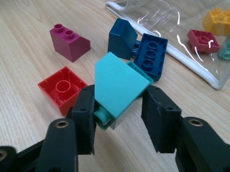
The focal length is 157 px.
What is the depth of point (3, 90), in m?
0.157
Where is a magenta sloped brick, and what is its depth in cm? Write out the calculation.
Location: (69, 42)
Opposite edges: (50, 30), (84, 53)
Size in the image = sqrt((84 - 50)^2 + (53 - 30)^2) = 41 px
True size: about 4.4 cm
Distance from the camera = focal length * true size / size in the image = 157 * 4.4 / 41 = 16.8 cm
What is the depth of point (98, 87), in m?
0.085
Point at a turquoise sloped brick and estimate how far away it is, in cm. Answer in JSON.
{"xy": [118, 86], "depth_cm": 8.4}
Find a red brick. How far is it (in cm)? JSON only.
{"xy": [62, 87], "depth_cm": 14.5}
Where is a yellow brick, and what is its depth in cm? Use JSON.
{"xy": [219, 19], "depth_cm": 21.4}
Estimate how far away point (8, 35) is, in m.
0.204
